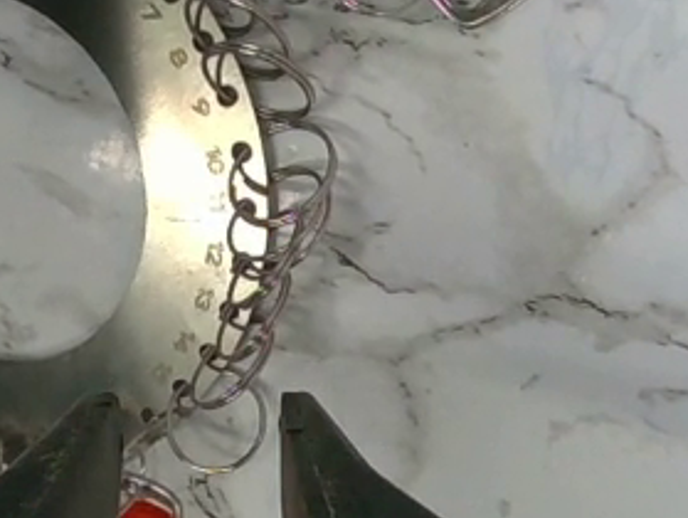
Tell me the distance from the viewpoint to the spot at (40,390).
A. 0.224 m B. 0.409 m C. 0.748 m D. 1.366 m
A

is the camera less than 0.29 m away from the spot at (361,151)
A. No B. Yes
B

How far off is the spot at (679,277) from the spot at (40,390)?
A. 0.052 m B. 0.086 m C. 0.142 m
C

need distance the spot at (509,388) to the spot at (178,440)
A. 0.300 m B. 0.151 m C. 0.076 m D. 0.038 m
C

